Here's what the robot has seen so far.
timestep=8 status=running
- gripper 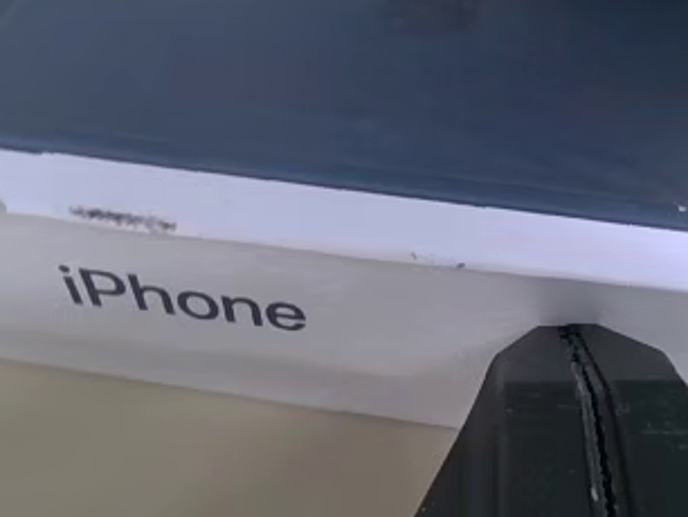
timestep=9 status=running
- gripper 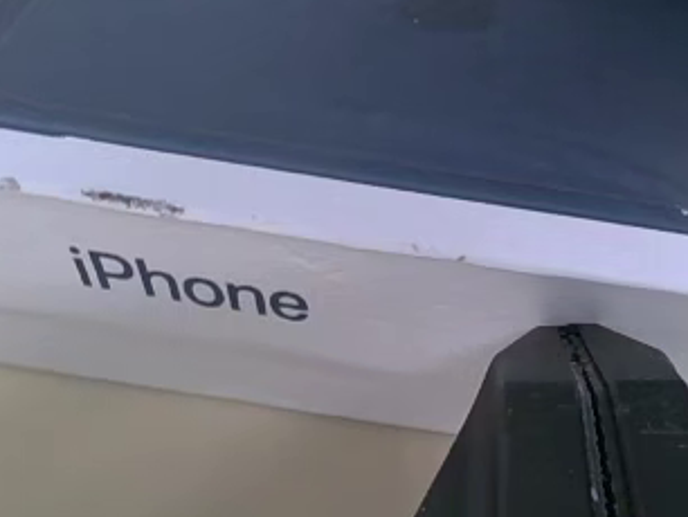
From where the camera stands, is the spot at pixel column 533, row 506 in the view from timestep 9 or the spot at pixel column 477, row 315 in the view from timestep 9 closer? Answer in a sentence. Out of the spot at pixel column 533, row 506 in the view from timestep 9 and the spot at pixel column 477, row 315 in the view from timestep 9, closest to the camera is the spot at pixel column 533, row 506 in the view from timestep 9.
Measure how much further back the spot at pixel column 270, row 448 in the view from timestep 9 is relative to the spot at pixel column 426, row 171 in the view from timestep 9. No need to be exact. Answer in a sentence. The depth of the spot at pixel column 270, row 448 in the view from timestep 9 exceeds that of the spot at pixel column 426, row 171 in the view from timestep 9 by 28 mm.
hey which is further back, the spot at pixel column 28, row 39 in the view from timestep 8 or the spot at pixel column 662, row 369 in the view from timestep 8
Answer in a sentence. Between the spot at pixel column 28, row 39 in the view from timestep 8 and the spot at pixel column 662, row 369 in the view from timestep 8, the object deeper in the scene is the spot at pixel column 28, row 39 in the view from timestep 8.
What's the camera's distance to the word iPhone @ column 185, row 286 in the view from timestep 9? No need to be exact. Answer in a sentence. The camera sees the word iPhone @ column 185, row 286 in the view from timestep 9 at a depth of 105 mm.
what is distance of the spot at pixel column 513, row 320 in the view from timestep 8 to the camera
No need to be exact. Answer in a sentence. The spot at pixel column 513, row 320 in the view from timestep 8 is at a depth of 97 mm.
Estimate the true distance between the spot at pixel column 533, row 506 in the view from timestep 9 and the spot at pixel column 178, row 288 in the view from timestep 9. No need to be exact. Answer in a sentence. The segment joining the spot at pixel column 533, row 506 in the view from timestep 9 and the spot at pixel column 178, row 288 in the view from timestep 9 has a length of 56 mm.
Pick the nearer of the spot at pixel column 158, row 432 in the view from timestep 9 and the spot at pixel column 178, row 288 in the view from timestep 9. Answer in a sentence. Depth-wise, of the spot at pixel column 158, row 432 in the view from timestep 9 and the spot at pixel column 178, row 288 in the view from timestep 9, the nearer is the spot at pixel column 178, row 288 in the view from timestep 9.
